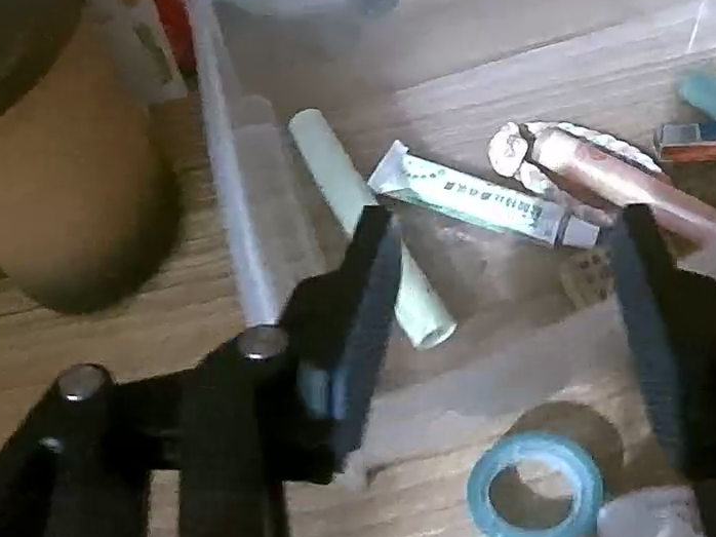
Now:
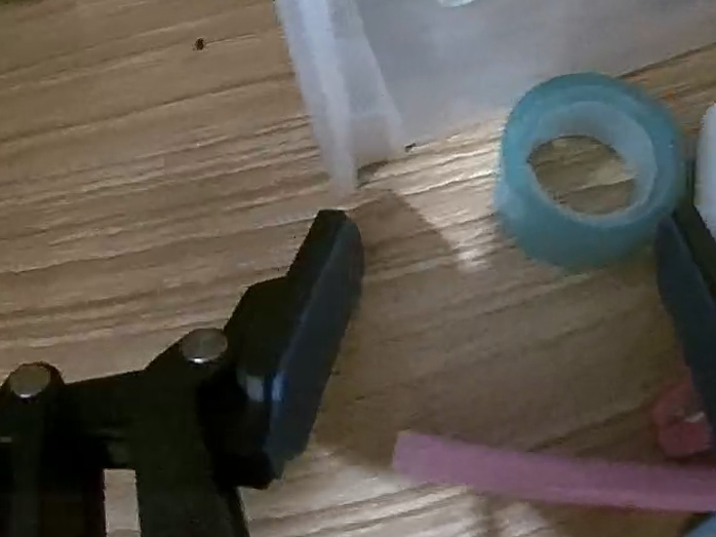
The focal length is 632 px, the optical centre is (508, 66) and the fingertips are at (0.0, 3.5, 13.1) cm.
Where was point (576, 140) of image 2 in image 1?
[528, 467]
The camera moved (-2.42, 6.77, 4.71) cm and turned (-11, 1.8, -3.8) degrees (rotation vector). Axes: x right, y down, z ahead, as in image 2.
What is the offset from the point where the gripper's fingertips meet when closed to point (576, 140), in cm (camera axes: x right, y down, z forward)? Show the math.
Same point in image 1: (528, 467)
Lens distortion: too large to triangulate
Depth by eye ≈ 14.7 cm
Right of the camera = (x − centre x) × depth / focal length = (576 − 508) × 14.7 / 632 = 1.6 cm
Down from the camera = (y − centre y) × depth / focal length = (140 − 66) × 14.7 / 632 = 1.7 cm
From the fingertips = (right, down, depth) − fingertips = (1.6, 1.7, 14.7) − (0.0, 3.5, 13.1) = (1.6, -1.8, 1.6) cm
If I closed now, would that point be between the fingertips? no
